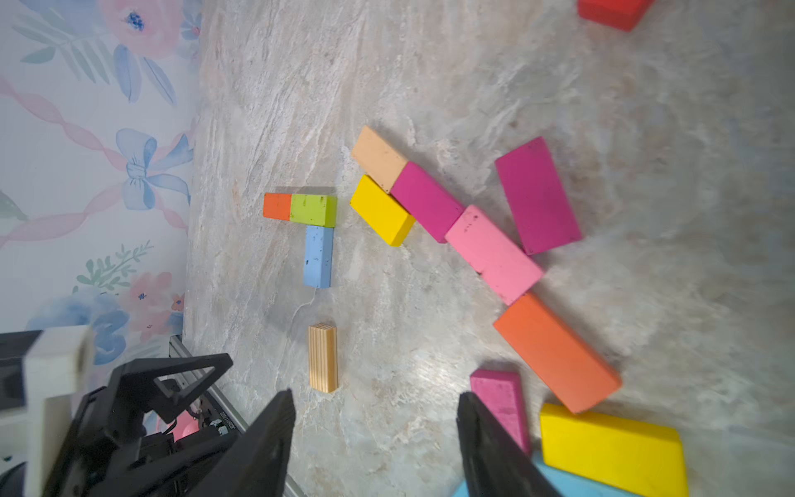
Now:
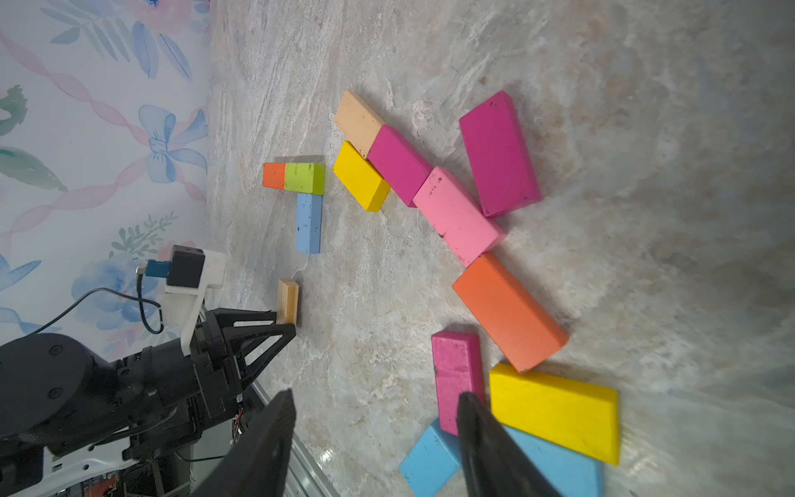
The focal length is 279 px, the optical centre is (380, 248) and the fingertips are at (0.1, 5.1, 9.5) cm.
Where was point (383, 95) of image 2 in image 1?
[403, 132]
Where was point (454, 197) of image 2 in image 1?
[492, 235]
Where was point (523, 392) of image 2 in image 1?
[579, 435]
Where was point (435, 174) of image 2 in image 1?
[470, 212]
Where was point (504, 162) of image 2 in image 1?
[547, 204]
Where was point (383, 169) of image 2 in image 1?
[409, 205]
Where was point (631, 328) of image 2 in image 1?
[685, 365]
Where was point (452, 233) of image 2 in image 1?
[492, 271]
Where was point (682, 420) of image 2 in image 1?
[746, 457]
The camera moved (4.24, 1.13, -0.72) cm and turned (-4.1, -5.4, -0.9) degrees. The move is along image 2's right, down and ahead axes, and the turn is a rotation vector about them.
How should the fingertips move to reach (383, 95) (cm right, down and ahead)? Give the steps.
Same point in image 1: (403, 132)
Lens distortion: small
With the camera's turn undone = (403, 132) rotated by (4.1, 5.4, 0.9) degrees = (433, 107)
Shift in x = 433 - 383 = 50 px
Pixels from centre = 433 - 380 = 53 px
Depth = (focal length · move right - pixels from centre · move ahead) / shift = (279 · 4.24 - 53 · (-0.72)) / 50 = (1182.96 - (-38.16)) / 50 = 1221.12 / 50 = 24.4 cm
Right of the camera ≈ 0.3 cm
Down from the camera ≈ -12.5 cm
Offset = (right, down, depth) - fingertips = (0.3, -12.5, 24.4) - (0.1, 5.1, 9.5) = (0.2, -17.6, 14.9) cm
Between the fingers? no
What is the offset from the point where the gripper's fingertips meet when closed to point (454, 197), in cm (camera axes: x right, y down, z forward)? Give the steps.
Same point in image 1: (492, 235)
Lens distortion: small
With the camera's turn undone = (492, 235) rotated by (4.1, 5.4, 0.9) degrees = (525, 216)
Shift in x = 525 - 454 = 71 px
Pixels from centre = 525 - 380 = 145 px
Depth = (focal length · move right - pixels from centre · move ahead) / shift = (279 · 4.24 - 145 · (-0.72)) / 71 = (1182.96 - (-104.4)) / 71 = 1287.36 / 71 = 18.1 cm
Right of the camera ≈ 4.8 cm
Down from the camera ≈ -3.1 cm
Offset = (right, down, depth) - fingertips = (4.8, -3.1, 18.1) - (0.1, 5.1, 9.5) = (4.7, -8.2, 8.6) cm
Between the fingers? no
